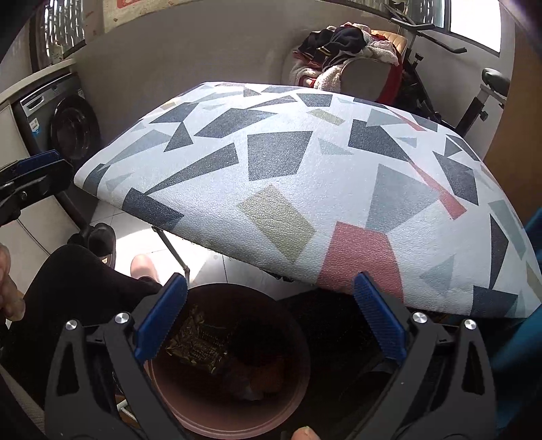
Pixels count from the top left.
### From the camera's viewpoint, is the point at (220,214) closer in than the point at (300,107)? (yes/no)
Yes

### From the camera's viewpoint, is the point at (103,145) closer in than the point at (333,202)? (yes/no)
No

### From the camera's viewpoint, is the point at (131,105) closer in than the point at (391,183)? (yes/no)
No

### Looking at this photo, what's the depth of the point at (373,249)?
It's roughly 18 centimeters from the lens.

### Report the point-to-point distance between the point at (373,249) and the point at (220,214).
That's roughly 16 centimeters.

